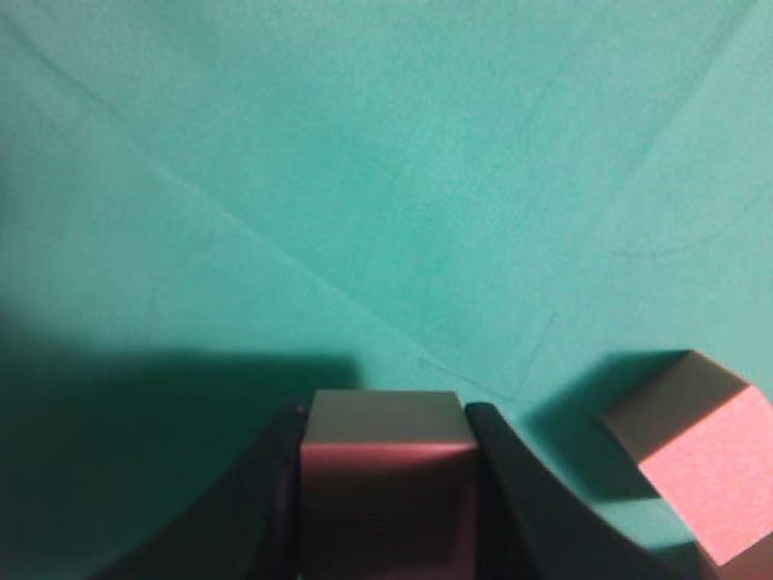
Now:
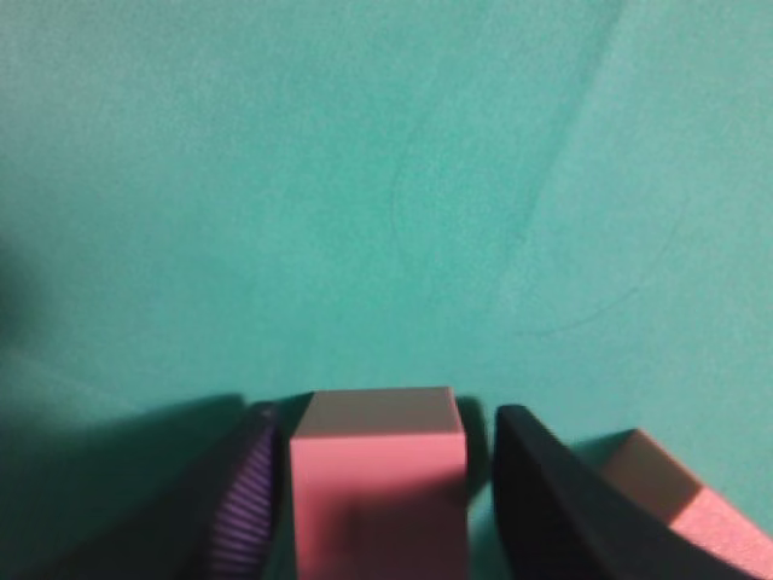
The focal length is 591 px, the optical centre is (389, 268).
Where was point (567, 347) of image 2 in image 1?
[651, 271]
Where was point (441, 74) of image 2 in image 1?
[597, 19]
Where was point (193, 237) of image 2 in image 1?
[360, 121]
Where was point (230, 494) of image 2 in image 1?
on the gripper
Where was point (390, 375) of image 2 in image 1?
[497, 266]
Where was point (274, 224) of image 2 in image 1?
[429, 122]
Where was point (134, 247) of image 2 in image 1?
[310, 121]
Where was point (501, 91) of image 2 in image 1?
[646, 43]
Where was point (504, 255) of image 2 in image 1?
[616, 184]
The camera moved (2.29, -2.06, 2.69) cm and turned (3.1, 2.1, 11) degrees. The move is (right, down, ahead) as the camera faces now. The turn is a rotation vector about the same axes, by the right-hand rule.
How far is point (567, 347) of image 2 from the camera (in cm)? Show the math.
In image 1: (651, 271)
Lens distortion: small
With the camera's turn undone = (651, 271) rotated by (-3.1, -2.1, -11) degrees = (624, 255)
Parallax in y = 255 − 347 = -92 px
Pixels from centre = 255 − 268 = -13 px
Depth = (focal length × move down − pixels from centre × move ahead) ÷ parallax = (591 × (-2.06) − (-13) × 2.69) ÷ (-92) = (-1217.46 − (-34.97)) ÷ (-92) = -1182.49 ÷ (-92) = 12.9 cm
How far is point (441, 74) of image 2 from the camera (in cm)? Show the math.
In image 1: (597, 19)
Lens distortion: small
With the camera's turn undone = (597, 19) rotated by (-3.1, -2.1, -11) degrees = (522, 26)
Parallax in x = 522 − 441 = 81 px
Pixels from centre = 522 − 389 = 133 px
Depth = (focal length × move right − pixels from centre × move ahead) ÷ parallax = (591 × 2.29 − 133 × 2.69) ÷ 81 = (1353.39 − 357.77) ÷ 81 = 995.62 ÷ 81 = 12.3 cm
